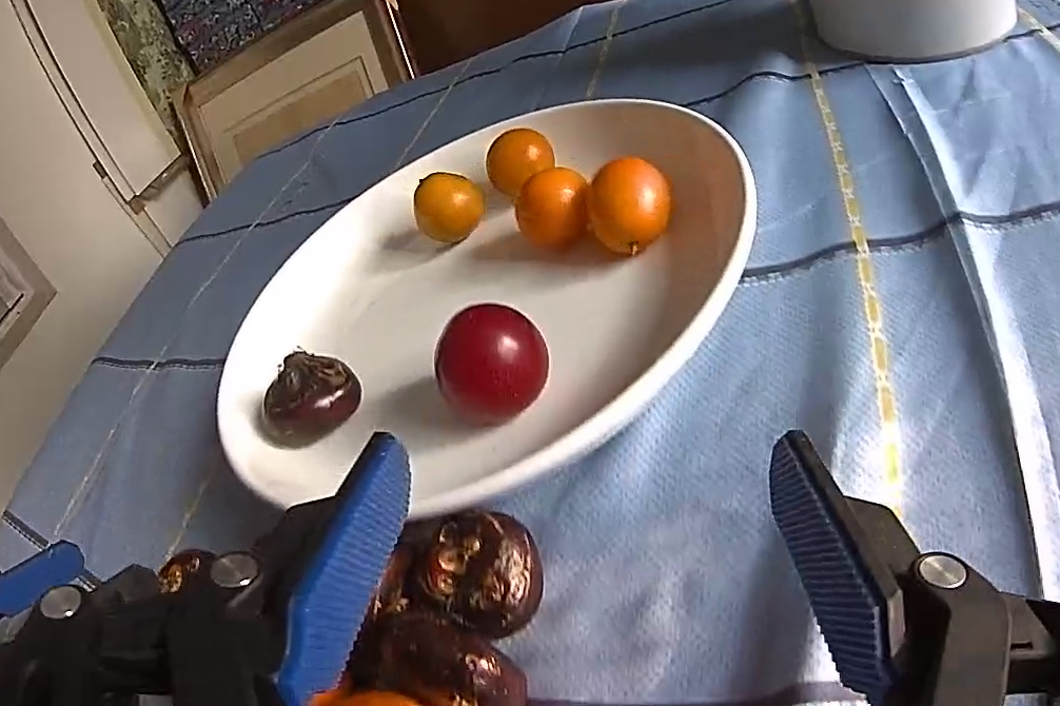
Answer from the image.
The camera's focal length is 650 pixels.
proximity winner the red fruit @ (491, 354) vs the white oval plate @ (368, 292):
The red fruit
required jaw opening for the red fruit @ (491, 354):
3.9 cm
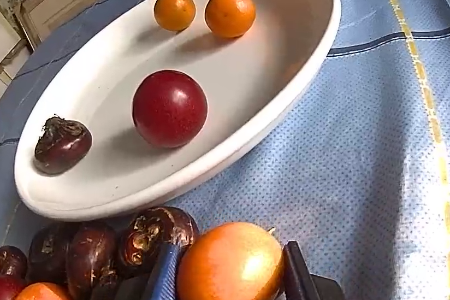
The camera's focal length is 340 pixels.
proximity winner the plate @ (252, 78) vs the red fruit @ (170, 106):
The red fruit
